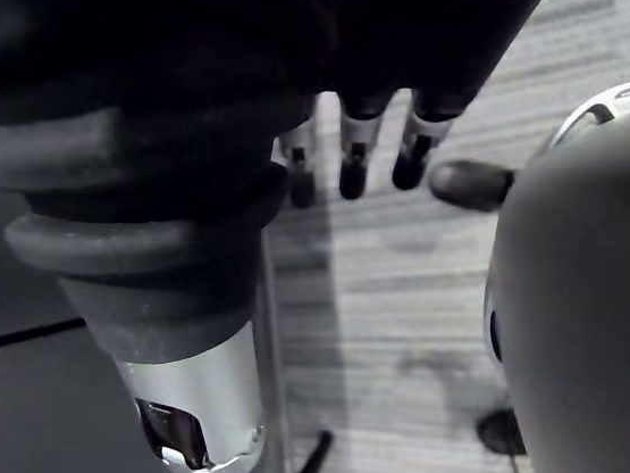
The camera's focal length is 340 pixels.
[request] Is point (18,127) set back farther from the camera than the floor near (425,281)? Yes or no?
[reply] No.
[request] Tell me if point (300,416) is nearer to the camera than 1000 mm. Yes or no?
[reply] Yes.
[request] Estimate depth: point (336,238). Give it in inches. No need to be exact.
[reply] 25 in.
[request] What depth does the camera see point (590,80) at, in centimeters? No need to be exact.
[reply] 48 cm.
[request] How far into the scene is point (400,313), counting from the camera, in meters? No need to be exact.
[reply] 0.60 m.
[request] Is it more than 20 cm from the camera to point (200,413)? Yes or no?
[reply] No.
